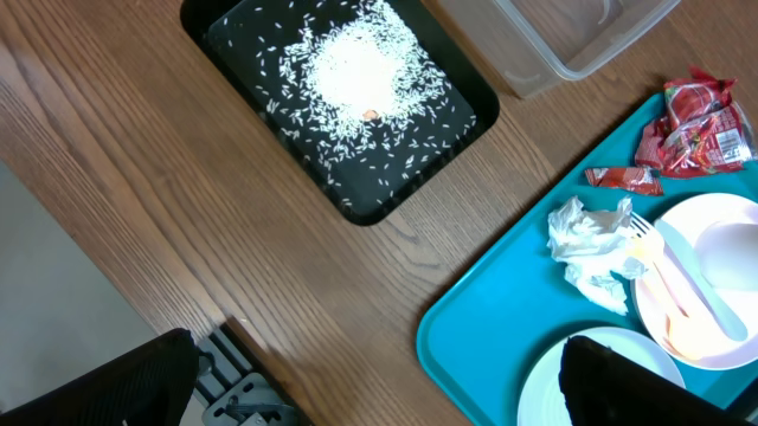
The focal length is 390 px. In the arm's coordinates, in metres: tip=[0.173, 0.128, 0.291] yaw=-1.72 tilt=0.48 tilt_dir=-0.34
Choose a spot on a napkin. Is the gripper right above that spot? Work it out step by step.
Napkin: pixel (590, 234)
Spot straight below the gripper: (350, 251)
Offset right in the image ≈ 0.223 m
Offset up in the image ≈ 0.020 m
Image right, in the arm's axes = (cos(yaw), sin(yaw)) = (cos(-1.72), sin(-1.72)) = (-0.149, -0.989)
Image up, in the arm's axes = (-sin(yaw), cos(yaw)) = (0.989, -0.149)
Move = offset right × image right + offset up × image up = 0.223 × (-0.149, -0.989) + 0.020 × (0.989, -0.149) = (-0.013, -0.224) m
Target = tip + move = (0.173, 0.128) + (-0.013, -0.224) = (0.160, -0.096) m
Length of the move = √((-0.013)² + (-0.224)²) = 0.224 m
Lined up (within 0.02 m)? 0.224 ≥ 0.02, so no
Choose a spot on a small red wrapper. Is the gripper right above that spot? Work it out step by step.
Small red wrapper: pixel (633, 179)
Spot straight below the gripper: (350, 251)
Offset right in the image ≈ 0.288 m
Offset up in the image ≈ 0.077 m
Image right, in the arm's axes = (cos(yaw), sin(yaw)) = (cos(-1.72), sin(-1.72)) = (-0.149, -0.989)
Image up, in the arm's axes = (-sin(yaw), cos(yaw)) = (0.989, -0.149)
Move = offset right × image right + offset up × image up = 0.288 × (-0.149, -0.989) + 0.077 × (0.989, -0.149) = (0.033, -0.296) m
Target = tip + move = (0.173, 0.128) + (0.033, -0.296) = (0.206, -0.168) m
Length of the move = √(0.033² + (-0.296)²) = 0.298 m
Lined up (within 0.02 m)? 0.298 ≥ 0.02, so no
